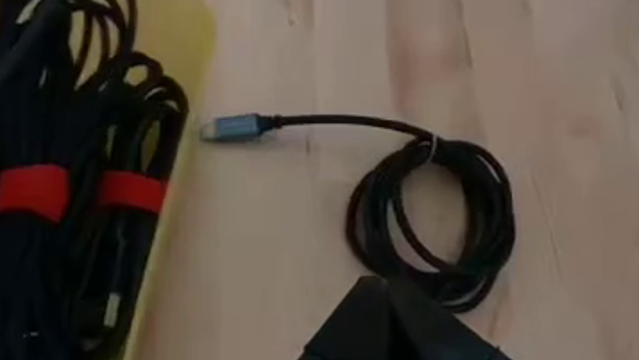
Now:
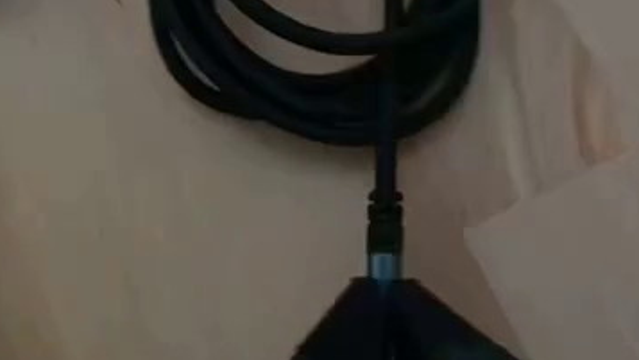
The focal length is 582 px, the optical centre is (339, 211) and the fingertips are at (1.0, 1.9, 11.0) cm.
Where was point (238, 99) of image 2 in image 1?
[383, 269]
